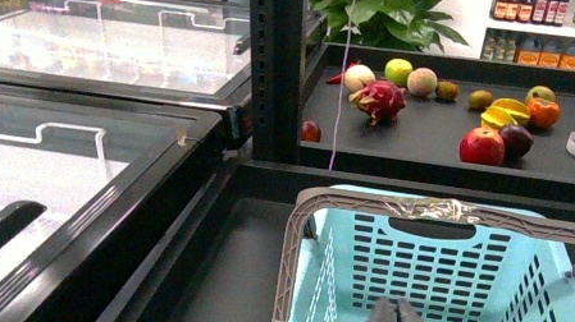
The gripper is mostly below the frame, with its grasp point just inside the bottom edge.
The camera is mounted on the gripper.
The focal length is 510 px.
Measured along the approach axis, the fingertips are short of the taped grey-brown handle by 263 millimeters.
The side offset from the fingertips to the taped grey-brown handle works out to 74 millimeters to the right.
